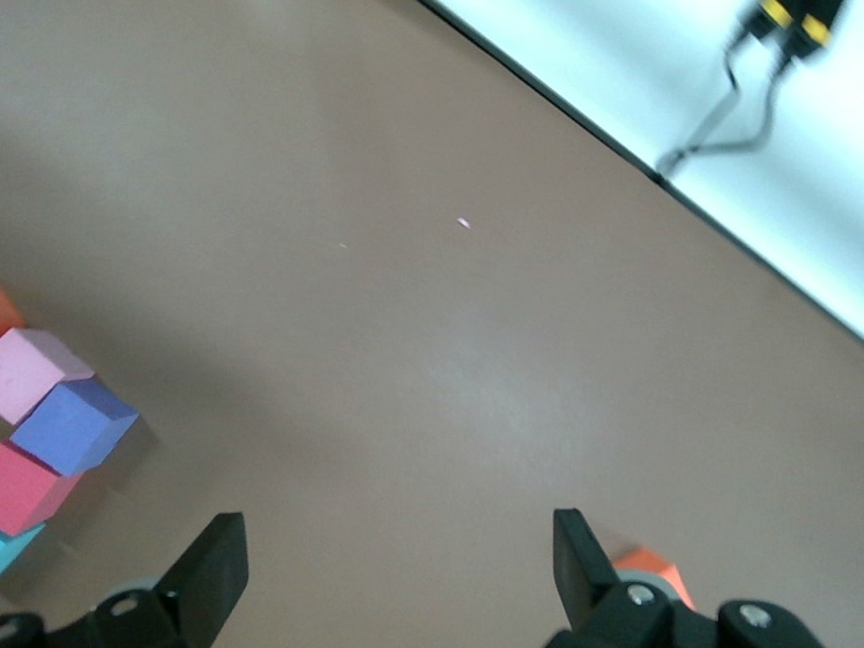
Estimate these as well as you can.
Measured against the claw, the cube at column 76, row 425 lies left.
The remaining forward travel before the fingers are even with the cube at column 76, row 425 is 11.7 in.
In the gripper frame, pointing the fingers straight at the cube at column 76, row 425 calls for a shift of 12.1 in to the left and 2.5 in down.
